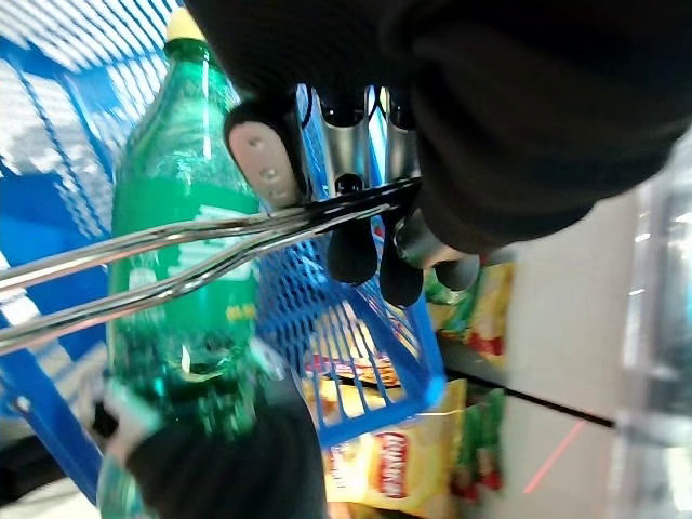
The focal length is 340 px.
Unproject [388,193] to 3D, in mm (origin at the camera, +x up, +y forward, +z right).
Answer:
(29, 114, 12)

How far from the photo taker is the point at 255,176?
99mm

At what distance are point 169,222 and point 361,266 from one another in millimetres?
84

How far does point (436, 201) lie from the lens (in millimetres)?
75

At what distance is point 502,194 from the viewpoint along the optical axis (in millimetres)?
63

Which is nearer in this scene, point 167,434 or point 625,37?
point 625,37

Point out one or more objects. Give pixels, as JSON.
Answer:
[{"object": "green soda bottle", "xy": [178, 216]}]

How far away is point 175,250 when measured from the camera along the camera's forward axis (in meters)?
0.134

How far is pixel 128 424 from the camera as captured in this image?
0.138 metres

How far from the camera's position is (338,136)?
0.114 m

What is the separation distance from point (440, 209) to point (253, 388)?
0.407 feet

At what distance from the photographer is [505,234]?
0.242 ft

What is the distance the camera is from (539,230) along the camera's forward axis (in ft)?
0.238

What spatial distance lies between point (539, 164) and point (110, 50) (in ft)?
1.359

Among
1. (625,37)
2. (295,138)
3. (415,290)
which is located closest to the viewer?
(625,37)

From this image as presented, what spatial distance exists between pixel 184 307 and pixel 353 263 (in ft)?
0.257

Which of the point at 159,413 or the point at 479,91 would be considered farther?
the point at 159,413

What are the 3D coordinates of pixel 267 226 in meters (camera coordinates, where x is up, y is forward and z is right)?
(0.017, 0.111, -0.028)
